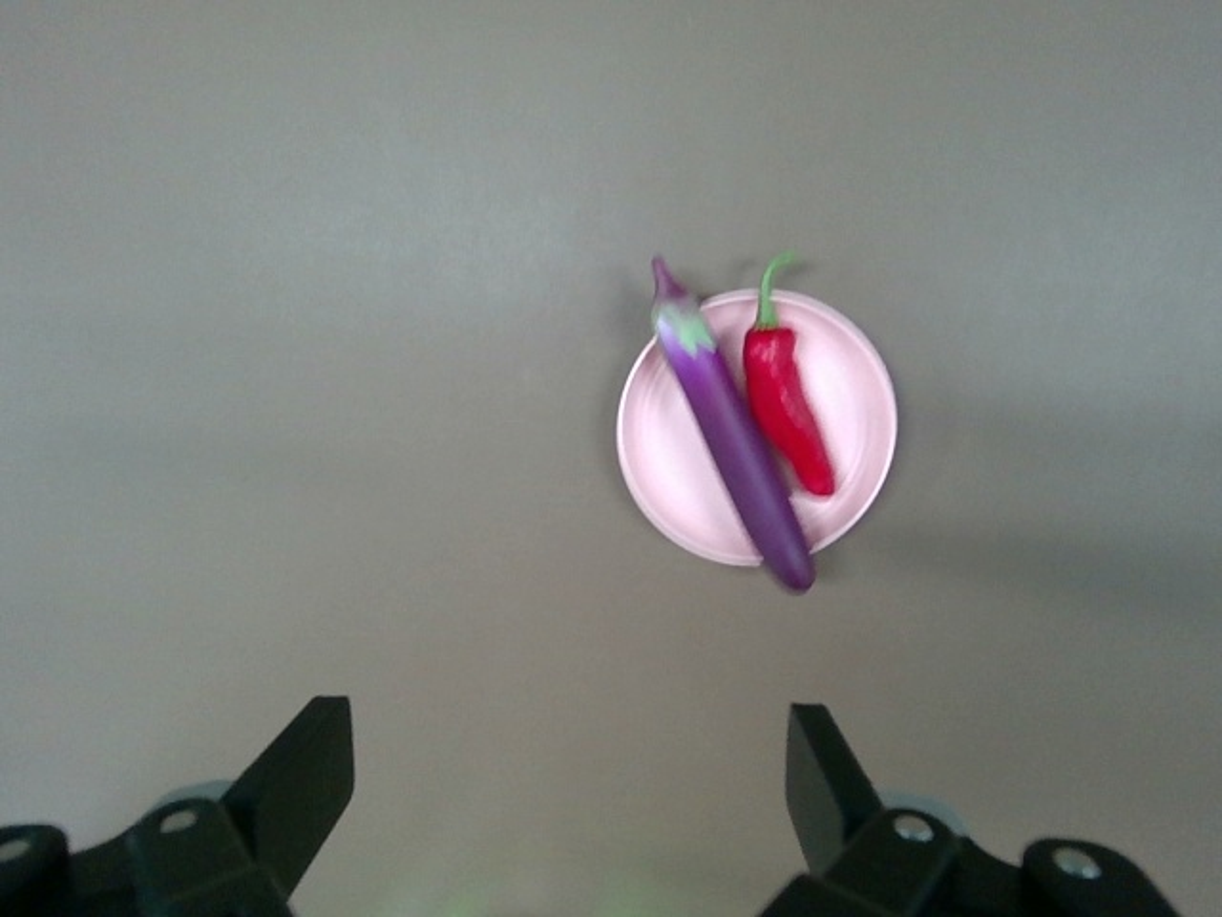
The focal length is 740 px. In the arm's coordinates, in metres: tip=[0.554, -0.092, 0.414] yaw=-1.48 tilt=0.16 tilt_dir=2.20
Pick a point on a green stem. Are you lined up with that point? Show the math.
Green stem: at (766, 319)
Going straight down, the gripper lands at: (676, 457)
Error right in the picture ≈ 0.064 m
Error up in the picture ≈ 0.101 m
Picture right, in the arm's axes = (cos(yaw), sin(yaw)) = (cos(-1.48), sin(-1.48)) = (0.091, -0.996)
Picture up, in the arm's axes = (-sin(yaw), cos(yaw)) = (0.996, 0.091)
Move = error right × picture right + error up × picture up = 0.064 × (0.091, -0.996) + 0.101 × (0.996, 0.091) = (0.106, -0.055) m
Goal = tip + move = (0.554, -0.092) + (0.106, -0.055) = (0.660, -0.147) m
Distance to move = √(0.106² + (-0.055)²) = 0.119 m
Lined up (within 0.02 m)? 0.119 ≥ 0.02, so no
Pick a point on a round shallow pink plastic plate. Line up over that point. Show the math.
Round shallow pink plastic plate: at (669, 467)
Going straight down, the gripper lands at: (676, 457)
Error right in the picture ≈ -0.006 m
Error up in the picture ≈ -0.008 m
Picture right, in the arm's axes = (cos(yaw), sin(yaw)) = (cos(-1.48), sin(-1.48)) = (0.091, -0.996)
Picture up, in the arm's axes = (-sin(yaw), cos(yaw)) = (0.996, 0.091)
Move = error right × picture right + error up × picture up = -0.006 × (0.091, -0.996) + (-0.008) × (0.996, 0.091) = (-0.009, 0.005) m
Goal = tip + move = (0.554, -0.092) + (-0.009, 0.005) = (0.545, -0.087) m
Distance to move = √((-0.009)² + 0.005²) = 0.010 m
Lined up already (within 0.02 m)? 0.010 < 0.02, so yes
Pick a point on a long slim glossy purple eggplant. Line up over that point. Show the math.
Long slim glossy purple eggplant: at (739, 453)
Going straight down, the gripper lands at: (676, 457)
Error right in the picture ≈ 0.046 m
Error up in the picture ≈ 0.010 m
Picture right, in the arm's axes = (cos(yaw), sin(yaw)) = (cos(-1.48), sin(-1.48)) = (0.091, -0.996)
Picture up, in the arm's axes = (-sin(yaw), cos(yaw)) = (0.996, 0.091)
Move = error right × picture right + error up × picture up = 0.046 × (0.091, -0.996) + 0.010 × (0.996, 0.091) = (0.014, -0.045) m
Goal = tip + move = (0.554, -0.092) + (0.014, -0.045) = (0.568, -0.137) m
Distance to move = √(0.014² + (-0.045)²) = 0.047 m
Lined up already (within 0.02 m)? 0.047 ≥ 0.02, so no
